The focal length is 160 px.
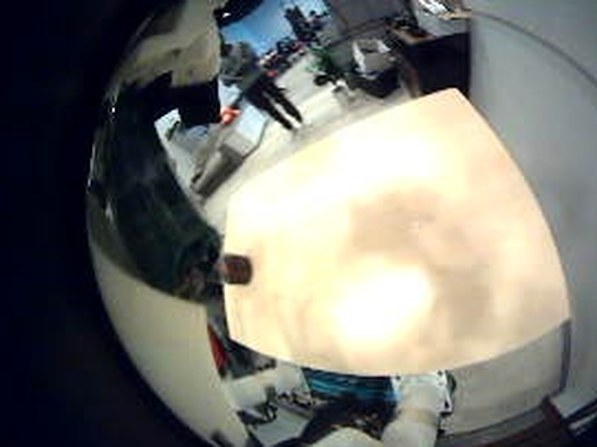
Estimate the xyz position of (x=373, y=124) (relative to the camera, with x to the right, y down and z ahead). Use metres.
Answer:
(0.221, -0.333, 0.452)

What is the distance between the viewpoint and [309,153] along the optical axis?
0.633 m

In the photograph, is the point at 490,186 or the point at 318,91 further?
the point at 318,91

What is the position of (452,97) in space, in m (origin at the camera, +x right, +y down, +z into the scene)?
(0.428, -0.400, 0.257)

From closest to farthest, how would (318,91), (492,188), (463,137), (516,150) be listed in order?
1. (492,188)
2. (463,137)
3. (516,150)
4. (318,91)

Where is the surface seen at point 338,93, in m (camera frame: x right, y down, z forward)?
(0.303, -1.470, 1.545)

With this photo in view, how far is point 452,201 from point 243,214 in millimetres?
864

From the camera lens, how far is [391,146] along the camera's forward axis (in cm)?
38.7

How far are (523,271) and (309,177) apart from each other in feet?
2.196

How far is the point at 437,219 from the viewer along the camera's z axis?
26.7 cm

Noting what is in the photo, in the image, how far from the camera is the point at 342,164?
49.9 cm

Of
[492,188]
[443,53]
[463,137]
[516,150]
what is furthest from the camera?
[443,53]

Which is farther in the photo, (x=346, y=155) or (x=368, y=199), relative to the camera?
(x=346, y=155)

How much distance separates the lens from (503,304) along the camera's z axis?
134 mm

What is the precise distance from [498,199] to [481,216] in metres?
0.063

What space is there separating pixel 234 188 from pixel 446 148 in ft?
10.355

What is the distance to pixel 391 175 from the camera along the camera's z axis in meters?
0.370

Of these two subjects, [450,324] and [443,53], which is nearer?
[450,324]

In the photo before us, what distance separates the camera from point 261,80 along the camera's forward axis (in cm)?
156.2

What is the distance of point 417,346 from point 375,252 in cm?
24.1

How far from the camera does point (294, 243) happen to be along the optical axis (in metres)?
0.565

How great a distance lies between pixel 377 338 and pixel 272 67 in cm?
569.7

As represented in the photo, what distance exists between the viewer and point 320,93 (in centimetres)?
219.2
